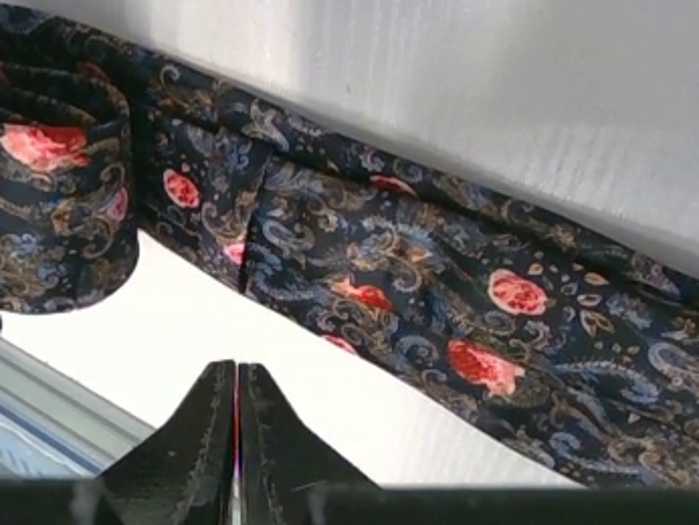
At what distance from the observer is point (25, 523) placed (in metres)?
0.04

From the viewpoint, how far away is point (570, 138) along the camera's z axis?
0.15 meters

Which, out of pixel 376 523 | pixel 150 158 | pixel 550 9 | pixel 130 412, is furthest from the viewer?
pixel 130 412

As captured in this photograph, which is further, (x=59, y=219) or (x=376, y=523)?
(x=59, y=219)

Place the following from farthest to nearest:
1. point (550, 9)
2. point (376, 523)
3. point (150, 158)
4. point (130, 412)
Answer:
point (130, 412) → point (150, 158) → point (550, 9) → point (376, 523)

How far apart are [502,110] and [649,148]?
0.03 metres

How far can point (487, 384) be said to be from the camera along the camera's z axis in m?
0.20

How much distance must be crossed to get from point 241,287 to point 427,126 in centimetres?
7.7

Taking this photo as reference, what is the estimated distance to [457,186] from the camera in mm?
171

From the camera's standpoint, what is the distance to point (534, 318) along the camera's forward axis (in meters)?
0.17

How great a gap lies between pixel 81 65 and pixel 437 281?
0.11 meters

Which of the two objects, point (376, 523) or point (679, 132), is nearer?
point (376, 523)

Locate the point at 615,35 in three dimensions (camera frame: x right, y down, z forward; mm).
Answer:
(45, -39, 139)

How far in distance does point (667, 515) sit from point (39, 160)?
0.16m

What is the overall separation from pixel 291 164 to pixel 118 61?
55mm

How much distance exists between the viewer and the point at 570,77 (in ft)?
0.48

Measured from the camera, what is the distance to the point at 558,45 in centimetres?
14.4

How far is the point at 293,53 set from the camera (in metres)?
0.17

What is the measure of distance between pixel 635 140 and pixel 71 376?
0.31m

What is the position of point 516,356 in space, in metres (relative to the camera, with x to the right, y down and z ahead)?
(0.038, 0.022, 0.187)

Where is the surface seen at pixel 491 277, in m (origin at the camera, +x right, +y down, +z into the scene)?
(0.030, 0.003, 0.174)

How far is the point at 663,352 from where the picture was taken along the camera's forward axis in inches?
6.31
